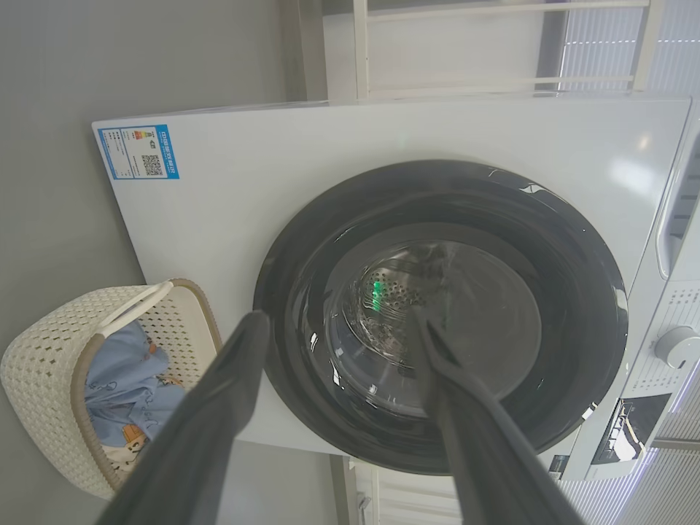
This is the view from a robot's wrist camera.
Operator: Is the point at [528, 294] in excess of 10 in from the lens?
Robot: Yep.
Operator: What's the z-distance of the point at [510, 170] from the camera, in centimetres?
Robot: It's roughly 40.1 cm from the lens.
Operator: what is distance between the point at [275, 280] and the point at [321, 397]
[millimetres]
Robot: Straight line: 208 mm.
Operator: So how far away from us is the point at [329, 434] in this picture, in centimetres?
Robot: The depth is 56.7 cm.
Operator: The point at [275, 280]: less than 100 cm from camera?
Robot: Yep.
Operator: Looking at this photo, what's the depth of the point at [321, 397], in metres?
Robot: Roughly 0.547 m from the viewpoint.
